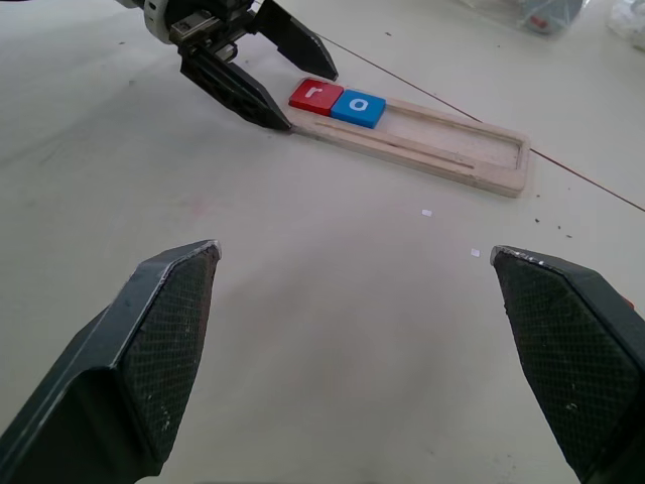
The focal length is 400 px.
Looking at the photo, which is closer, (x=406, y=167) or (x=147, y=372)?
(x=147, y=372)

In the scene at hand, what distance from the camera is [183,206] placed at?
0.734ft

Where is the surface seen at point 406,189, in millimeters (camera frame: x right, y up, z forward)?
(52, 31, 237)

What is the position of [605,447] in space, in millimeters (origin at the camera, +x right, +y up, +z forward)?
(45, -32, 62)

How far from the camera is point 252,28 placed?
0.29 meters

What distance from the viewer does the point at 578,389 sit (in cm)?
6.7

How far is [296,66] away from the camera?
309 mm

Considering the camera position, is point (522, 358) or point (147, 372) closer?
point (147, 372)

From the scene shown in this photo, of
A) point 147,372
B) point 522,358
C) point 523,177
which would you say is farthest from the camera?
point 523,177

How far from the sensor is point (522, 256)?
88 millimetres

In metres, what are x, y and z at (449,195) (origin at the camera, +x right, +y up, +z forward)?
(0.077, 0.027, 0.234)

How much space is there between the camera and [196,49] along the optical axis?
0.806ft

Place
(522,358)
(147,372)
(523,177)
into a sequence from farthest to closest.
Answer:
(523,177)
(522,358)
(147,372)

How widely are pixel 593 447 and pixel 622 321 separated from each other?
0.02 meters

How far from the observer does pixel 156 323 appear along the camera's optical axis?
0.07 m

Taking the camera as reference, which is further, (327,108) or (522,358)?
(327,108)

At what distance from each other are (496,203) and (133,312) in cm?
21.4

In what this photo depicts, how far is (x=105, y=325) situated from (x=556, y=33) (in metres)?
0.44

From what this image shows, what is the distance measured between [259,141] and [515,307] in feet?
0.68

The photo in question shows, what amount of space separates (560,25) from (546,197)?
239mm

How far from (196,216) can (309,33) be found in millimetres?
168

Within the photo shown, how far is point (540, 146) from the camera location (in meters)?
0.26

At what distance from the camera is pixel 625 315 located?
0.06 metres
